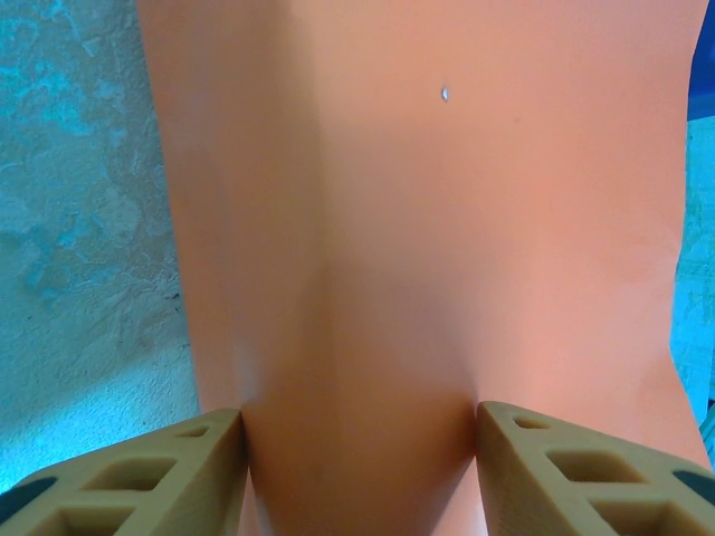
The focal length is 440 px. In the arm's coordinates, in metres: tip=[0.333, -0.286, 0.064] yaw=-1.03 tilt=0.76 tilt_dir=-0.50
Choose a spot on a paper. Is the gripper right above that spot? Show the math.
Paper: at (369, 279)
Spot straight below the gripper: (356, 424)
Offset right in the picture ~ -0.003 m
Offset up in the picture ~ 0.032 m
Picture right, in the arm's axes = (cos(yaw), sin(yaw)) = (cos(-1.03), sin(-1.03)) = (0.515, -0.857)
Picture up, in the arm's axes = (-sin(yaw), cos(yaw)) = (0.857, 0.515)
Move = offset right * picture right + offset up * picture up = -0.003 * (0.515, -0.857) + 0.032 * (0.857, 0.515) = (0.026, 0.019) m
Target = tip + move = (0.333, -0.286) + (0.026, 0.019) = (0.359, -0.267) m
Distance to move = sqrt(0.026**2 + 0.019**2) = 0.032 m
Lined up (within 0.02 m)? 0.032 >= 0.02, so no
